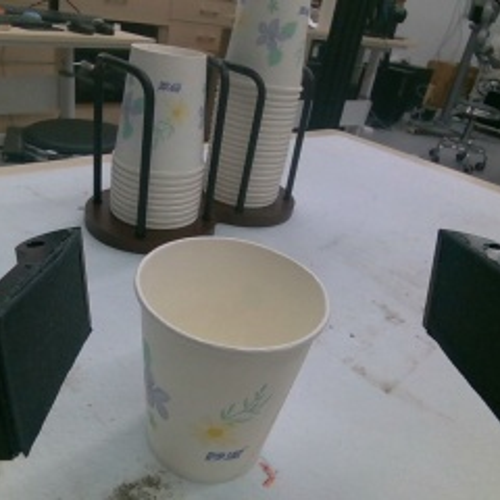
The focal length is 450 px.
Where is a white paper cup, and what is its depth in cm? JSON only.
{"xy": [234, 301], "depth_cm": 20.1}
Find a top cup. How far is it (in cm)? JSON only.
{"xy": [267, 42], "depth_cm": 34.6}
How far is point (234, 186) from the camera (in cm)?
39.6
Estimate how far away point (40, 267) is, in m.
0.080
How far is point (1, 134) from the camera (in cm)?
236.7
